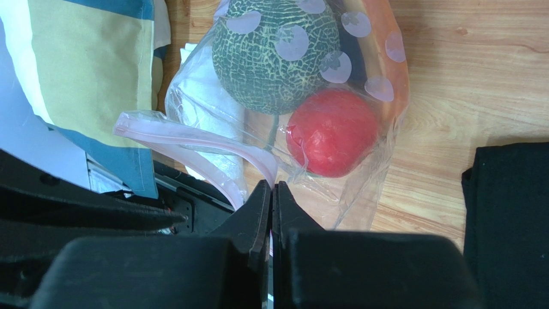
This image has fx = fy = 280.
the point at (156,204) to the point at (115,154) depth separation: 0.09 metres
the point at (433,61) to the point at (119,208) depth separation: 0.11 metres
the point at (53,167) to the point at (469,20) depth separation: 0.42 metres
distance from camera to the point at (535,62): 0.23 metres
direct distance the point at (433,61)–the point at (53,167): 0.81 metres
